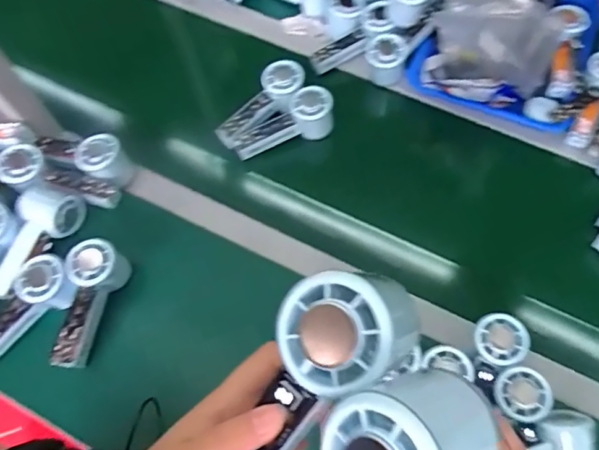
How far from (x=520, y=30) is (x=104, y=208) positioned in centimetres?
62.4

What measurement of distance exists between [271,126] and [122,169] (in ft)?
0.711

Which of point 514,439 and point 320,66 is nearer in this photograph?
point 514,439

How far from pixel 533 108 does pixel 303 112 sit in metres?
0.343

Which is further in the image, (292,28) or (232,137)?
(292,28)

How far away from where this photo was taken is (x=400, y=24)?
74.2cm

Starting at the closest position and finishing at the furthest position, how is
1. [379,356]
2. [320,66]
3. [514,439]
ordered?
[379,356] → [514,439] → [320,66]

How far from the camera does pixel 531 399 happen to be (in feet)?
1.669

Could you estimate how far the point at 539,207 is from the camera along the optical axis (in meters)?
0.835

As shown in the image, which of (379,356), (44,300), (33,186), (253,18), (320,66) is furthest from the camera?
(253,18)

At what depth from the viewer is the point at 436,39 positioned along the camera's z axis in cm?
75.2

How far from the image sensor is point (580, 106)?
2.292 ft

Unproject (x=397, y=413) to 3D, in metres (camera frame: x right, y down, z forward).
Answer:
(0.038, 0.072, 0.183)

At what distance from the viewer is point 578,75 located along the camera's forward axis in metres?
0.714

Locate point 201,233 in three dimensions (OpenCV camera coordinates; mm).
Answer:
(-132, 12, 689)

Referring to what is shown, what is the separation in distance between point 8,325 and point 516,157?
0.763 metres

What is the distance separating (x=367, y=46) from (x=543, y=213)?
42.0 centimetres

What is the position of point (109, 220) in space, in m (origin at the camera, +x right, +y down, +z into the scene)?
(-0.257, -0.006, 0.694)

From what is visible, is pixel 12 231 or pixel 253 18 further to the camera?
pixel 253 18

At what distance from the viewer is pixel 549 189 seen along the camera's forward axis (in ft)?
2.665

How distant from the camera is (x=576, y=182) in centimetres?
78.9

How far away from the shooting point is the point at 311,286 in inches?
9.27

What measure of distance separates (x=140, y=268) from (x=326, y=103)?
347 millimetres
